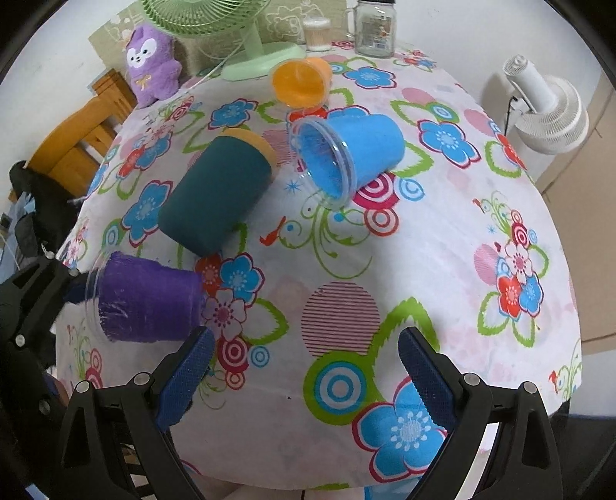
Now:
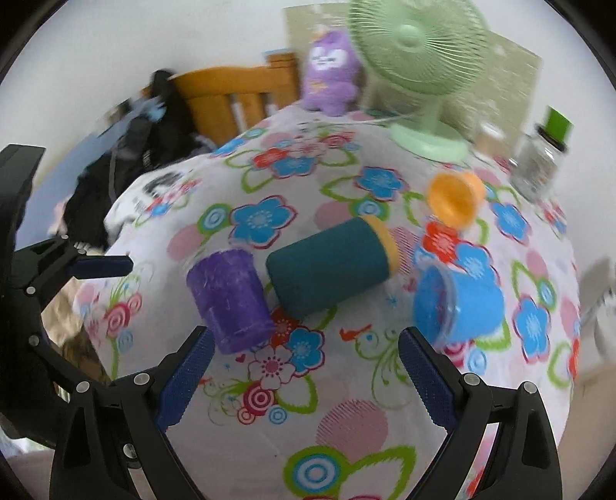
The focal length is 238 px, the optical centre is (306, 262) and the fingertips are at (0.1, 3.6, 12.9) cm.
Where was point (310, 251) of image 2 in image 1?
[188, 191]
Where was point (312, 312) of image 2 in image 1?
[224, 243]
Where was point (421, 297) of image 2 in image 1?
[313, 167]
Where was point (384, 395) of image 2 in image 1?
[340, 267]
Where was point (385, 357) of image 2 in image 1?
[316, 234]
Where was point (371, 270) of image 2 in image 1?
[251, 171]
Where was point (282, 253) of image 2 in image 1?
[166, 208]
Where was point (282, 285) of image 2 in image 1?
[182, 236]
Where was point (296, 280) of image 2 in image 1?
[188, 224]
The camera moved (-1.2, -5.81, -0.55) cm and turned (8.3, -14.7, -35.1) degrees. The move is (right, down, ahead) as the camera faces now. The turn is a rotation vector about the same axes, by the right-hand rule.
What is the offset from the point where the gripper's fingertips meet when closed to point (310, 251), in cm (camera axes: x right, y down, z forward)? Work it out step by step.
In image 1: (188, 191)
Lens distortion: too large to triangulate
Depth by eye: about 19.9 cm
Right of the camera = (x - centre x) * depth / focal length = (310 - 306) * 19.9 / 238 = 0.3 cm
Down from the camera = (y - centre y) * depth / focal length = (251 - 262) * 19.9 / 238 = -0.9 cm
Offset = (right, down, depth) - fingertips = (0.3, -0.9, 19.9) - (0.1, 3.6, 12.9) = (0.2, -4.5, 7.0) cm
If I closed now, would that point be between the fingertips? no
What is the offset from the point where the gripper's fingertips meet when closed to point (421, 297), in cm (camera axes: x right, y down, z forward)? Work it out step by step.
In image 1: (313, 167)
Lens distortion: too large to triangulate
Depth by eye: about 20.6 cm
Right of the camera: about 11.0 cm
Down from the camera: about 3.3 cm
Offset = (right, down, depth) - fingertips = (11.0, 3.3, 20.6) - (0.1, 3.6, 12.9) = (10.9, -0.3, 7.7) cm
If I closed now, would that point be between the fingertips? no
